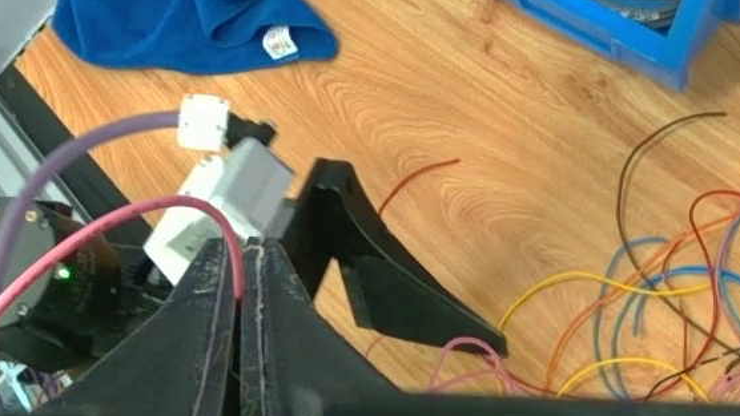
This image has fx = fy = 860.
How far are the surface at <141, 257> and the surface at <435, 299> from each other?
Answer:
0.143 m
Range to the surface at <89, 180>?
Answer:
0.678 m
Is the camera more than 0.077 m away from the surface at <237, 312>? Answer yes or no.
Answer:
yes
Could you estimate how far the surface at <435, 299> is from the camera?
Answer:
0.420 m
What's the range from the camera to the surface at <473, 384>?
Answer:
0.539 m
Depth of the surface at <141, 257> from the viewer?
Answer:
0.413 m
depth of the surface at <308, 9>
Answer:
0.628 m
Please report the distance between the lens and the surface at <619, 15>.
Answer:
0.508 m
